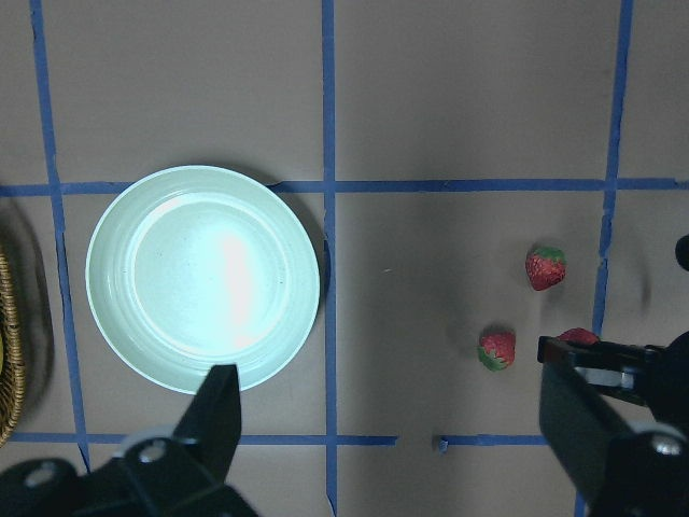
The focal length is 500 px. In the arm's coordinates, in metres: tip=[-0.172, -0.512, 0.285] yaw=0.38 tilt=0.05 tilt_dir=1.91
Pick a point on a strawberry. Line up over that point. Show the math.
Strawberry: pixel (546, 263)
Where the gripper would land: (373, 251)
Gap right in the picture ≈ 0.140 m
Gap up in the picture ≈ -0.008 m
Picture right, in the arm's axes = (cos(yaw), sin(yaw)) = (cos(0.38), sin(0.38)) = (0.929, 0.371)
Picture up, in the arm's axes = (-sin(yaw), cos(yaw)) = (-0.371, 0.929)
Move = gap right × picture right + gap up × picture up = 0.140 × (0.929, 0.371) + (-0.008) × (-0.371, 0.929) = (0.133, 0.045) m
New position = tip + move = (-0.172, -0.512) + (0.133, 0.045) = (-0.039, -0.467) m
Length of the move = √(0.133² + 0.045²) = 0.140 m
Lined up already (within 0.02 m)? 0.140 ≥ 0.02, so no
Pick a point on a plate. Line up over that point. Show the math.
Plate: pixel (201, 266)
Where the gripper would land: (373, 251)
Gap right in the picture ≈ -0.149 m
Gap up in the picture ≈ -0.011 m
Picture right, in the arm's axes = (cos(yaw), sin(yaw)) = (cos(0.38), sin(0.38)) = (0.929, 0.371)
Picture up, in the arm's axes = (-sin(yaw), cos(yaw)) = (-0.371, 0.929)
Move = gap right × picture right + gap up × picture up = -0.149 × (0.929, 0.371) + (-0.011) × (-0.371, 0.929) = (-0.134, -0.065) m
New position = tip + move = (-0.172, -0.512) + (-0.134, -0.065) = (-0.306, -0.577) m
Length of the move = √((-0.134)² + (-0.065)²) = 0.149 m
Lined up already (within 0.02 m)? 0.149 ≥ 0.02, so no
